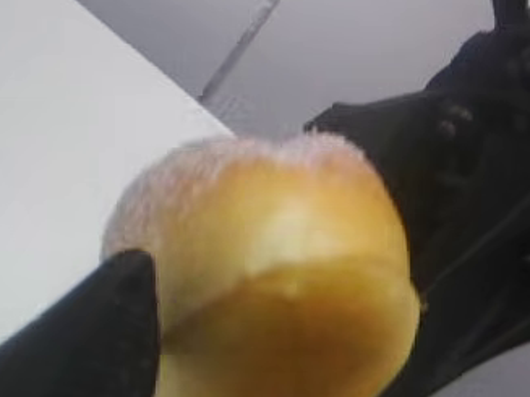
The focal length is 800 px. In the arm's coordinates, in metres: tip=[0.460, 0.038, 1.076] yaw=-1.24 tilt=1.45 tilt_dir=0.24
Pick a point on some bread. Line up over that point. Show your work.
Bread: at (269, 318)
Where the gripper would land: (374, 304)
Error right in the picture ≈ -0.014 m
Error up in the picture ≈ -0.007 m
Picture right, in the arm's axes = (cos(yaw), sin(yaw)) = (cos(-1.24), sin(-1.24)) = (0.325, -0.946)
Picture up, in the arm's axes = (-sin(yaw), cos(yaw)) = (0.946, 0.325)
Move = error right * picture right + error up * picture up = -0.014 * (0.325, -0.946) + (-0.007) * (0.946, 0.325) = (-0.011, 0.011) m
Goal = tip + move = (0.460, 0.038) + (-0.011, 0.011) = (0.449, 0.049) m
Distance to move = sqrt((-0.011)^2 + 0.011^2) = 0.016 m
Already lined up (within 0.02 m)? 0.016 < 0.02, so yes
